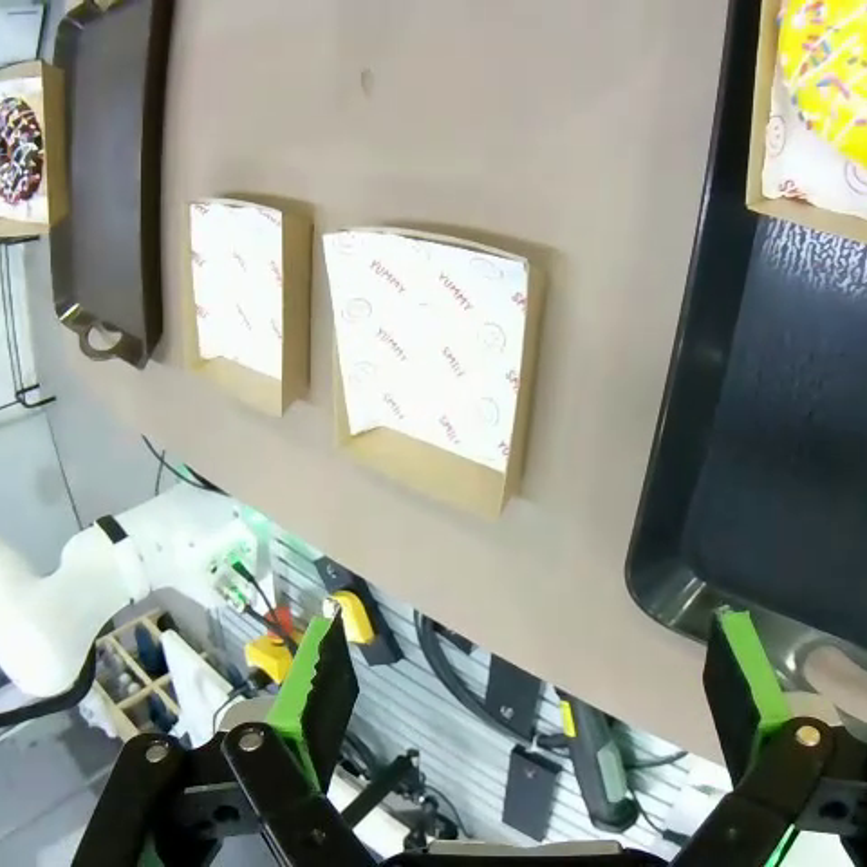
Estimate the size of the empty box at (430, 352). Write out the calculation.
Real size ≈ 15.2 cm
Endpoints: (427, 494), (434, 234)
Apparent size = sqrt((434 - 427)^2 + (494 - 234)^2) = 260 px
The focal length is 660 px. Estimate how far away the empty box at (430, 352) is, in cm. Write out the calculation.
Depth = focal length * real size / apparent size = 660 * 15.2 / 260 = 38.6 cm
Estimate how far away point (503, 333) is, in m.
0.354
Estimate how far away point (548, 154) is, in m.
0.303
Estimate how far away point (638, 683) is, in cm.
37.9
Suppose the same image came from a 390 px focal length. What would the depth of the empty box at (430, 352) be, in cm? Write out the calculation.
Depth = focal length * real size / apparent size = 390 * 15.2 / 260 = 22.8 cm
